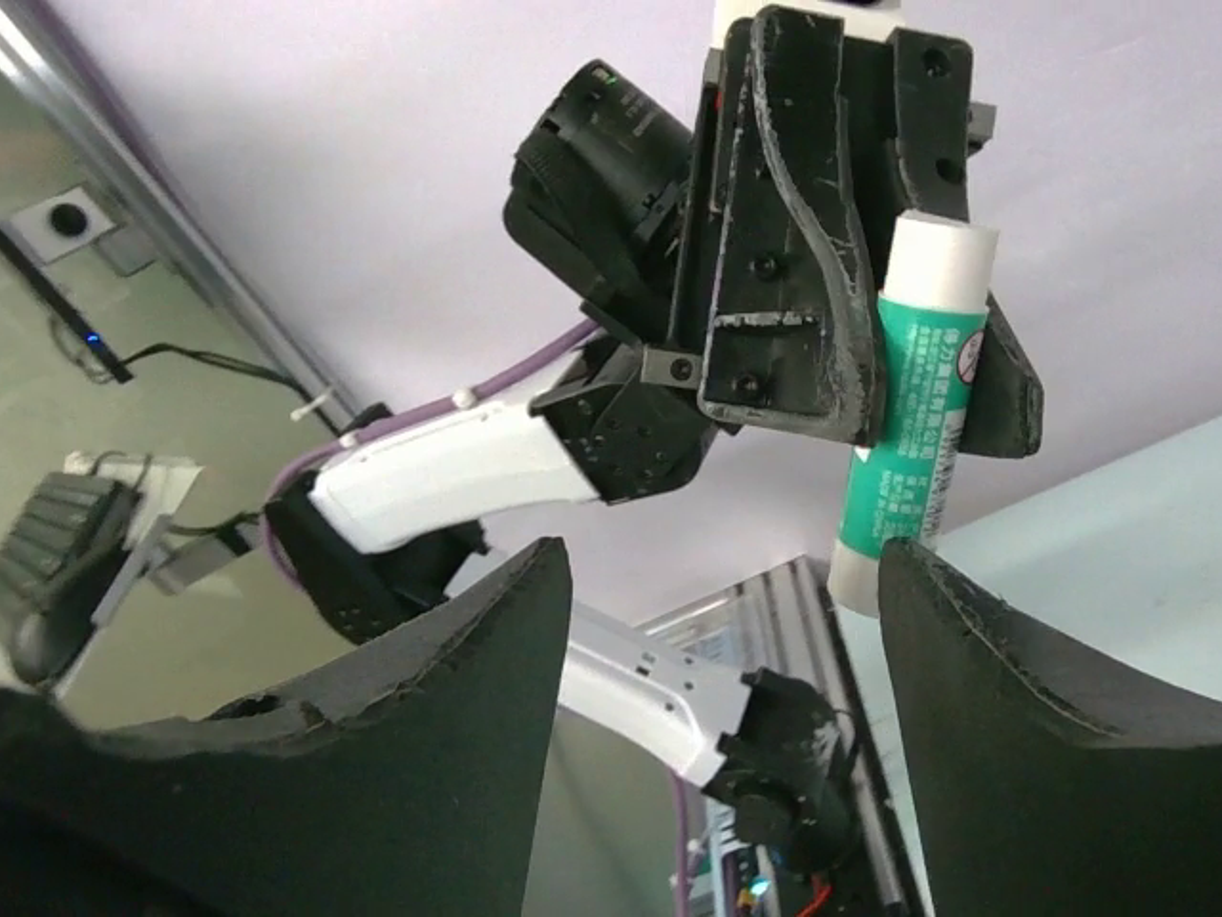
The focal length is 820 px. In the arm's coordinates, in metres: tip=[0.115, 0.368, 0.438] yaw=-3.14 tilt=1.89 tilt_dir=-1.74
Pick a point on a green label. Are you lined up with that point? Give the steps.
Green label: at (900, 472)
Spot straight below the gripper: below the picture
Error right in the picture ~ 0.035 m
Error up in the picture ~ -0.003 m
Picture right, in the arm's axes = (cos(yaw), sin(yaw)) = (cos(-3.14), sin(-3.14)) = (-1.000, -0.002)
Picture up, in the arm's axes = (-sin(yaw), cos(yaw)) = (0.002, -1.000)
Move = error right * picture right + error up * picture up = 0.035 * (-1.000, -0.002) + (-0.003) * (0.002, -1.000) = (-0.035, 0.003) m
New position = tip + move = (0.115, 0.368) + (-0.035, 0.003) = (0.080, 0.371) m
Distance to move = sqrt((-0.035)**2 + 0.003**2) = 0.035 m
Lined up (within 0.02 m)? 0.035 >= 0.02, so no
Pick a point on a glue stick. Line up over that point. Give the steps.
Glue stick: at (940, 268)
Spot straight below the gripper: below the picture
Error right in the picture ~ 0.054 m
Error up in the picture ~ 0.009 m
Picture right, in the arm's axes = (cos(yaw), sin(yaw)) = (cos(-3.14), sin(-3.14)) = (-1.000, -0.002)
Picture up, in the arm's axes = (-sin(yaw), cos(yaw)) = (0.002, -1.000)
Move = error right * picture right + error up * picture up = 0.054 * (-1.000, -0.002) + 0.009 * (0.002, -1.000) = (-0.054, -0.009) m
New position = tip + move = (0.115, 0.368) + (-0.054, -0.009) = (0.061, 0.359) m
Distance to move = sqrt((-0.054)**2 + (-0.009)**2) = 0.055 m
Already lined up (within 0.02 m)? 0.055 >= 0.02, so no
